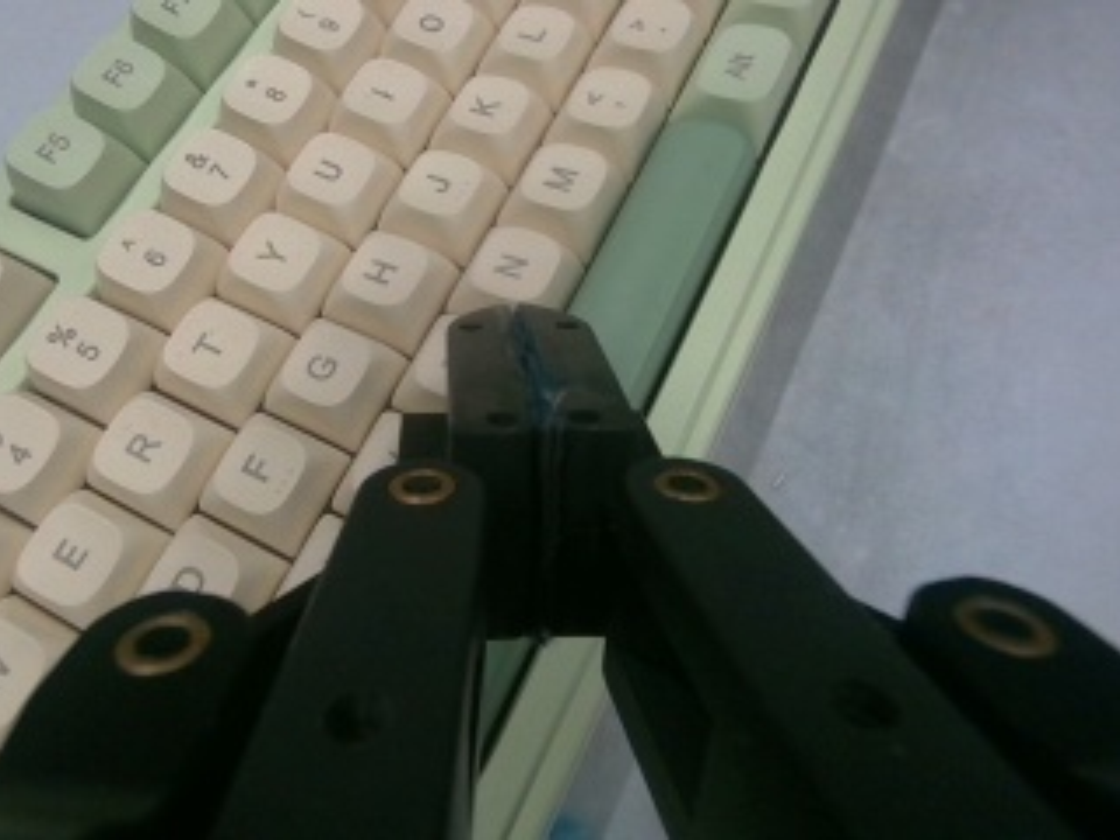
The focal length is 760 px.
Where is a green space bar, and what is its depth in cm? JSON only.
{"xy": [666, 236], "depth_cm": 12.3}
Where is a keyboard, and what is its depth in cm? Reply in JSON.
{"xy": [316, 173], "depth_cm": 13.3}
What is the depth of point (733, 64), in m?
0.135
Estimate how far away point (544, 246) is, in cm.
12.3
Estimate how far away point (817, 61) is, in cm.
14.2
